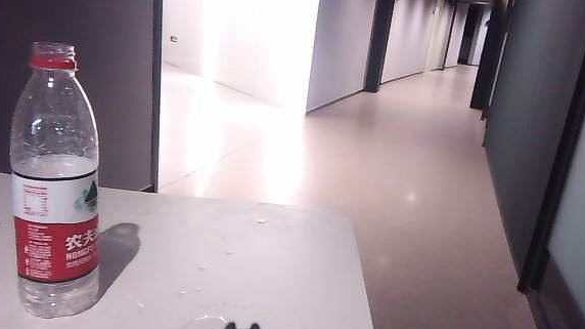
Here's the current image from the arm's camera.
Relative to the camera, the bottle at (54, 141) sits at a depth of 36.1 cm.
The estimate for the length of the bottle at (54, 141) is 23.1 cm.
